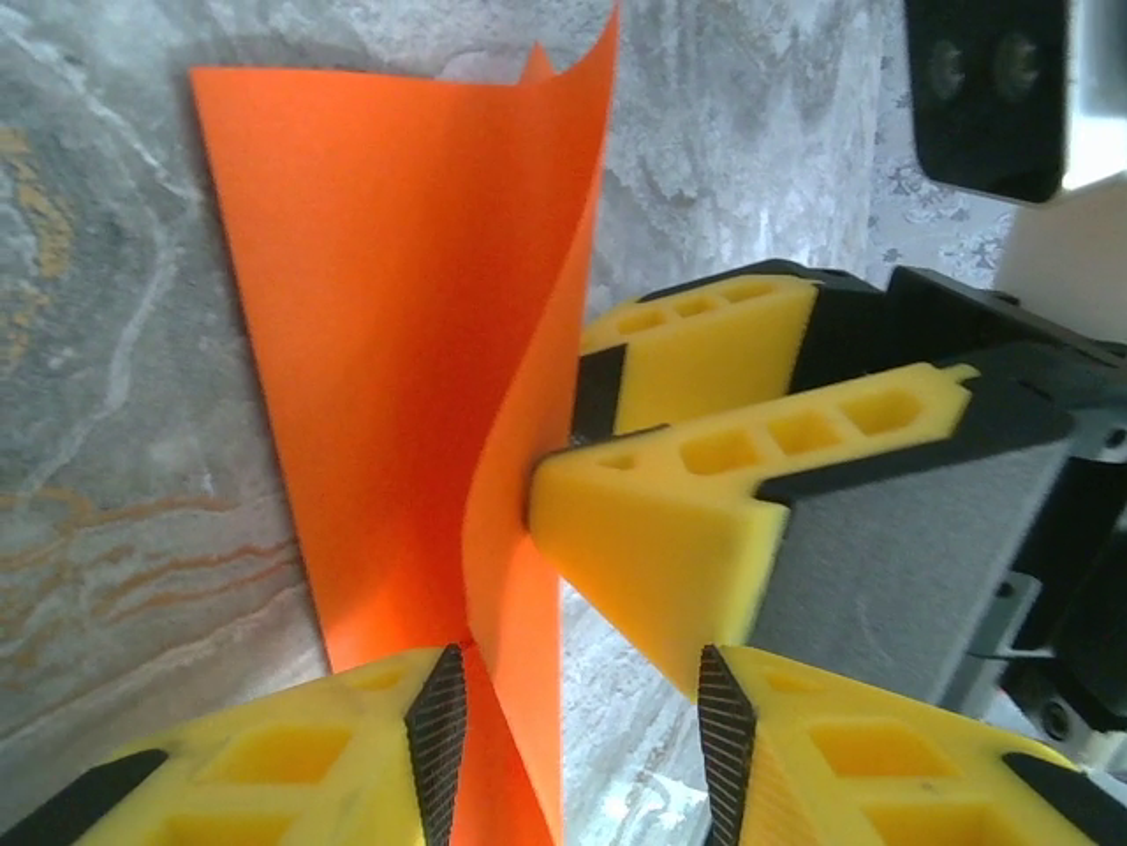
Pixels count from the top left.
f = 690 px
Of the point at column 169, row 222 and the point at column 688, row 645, the point at column 169, row 222 is lower.
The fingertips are 3.8 cm off the tabletop.
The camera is 7.8 cm above the tabletop.
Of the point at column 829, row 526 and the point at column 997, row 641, the point at column 829, row 526 is lower.
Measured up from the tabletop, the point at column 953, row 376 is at 7.6 cm.
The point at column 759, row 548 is 5.8 cm above the tabletop.
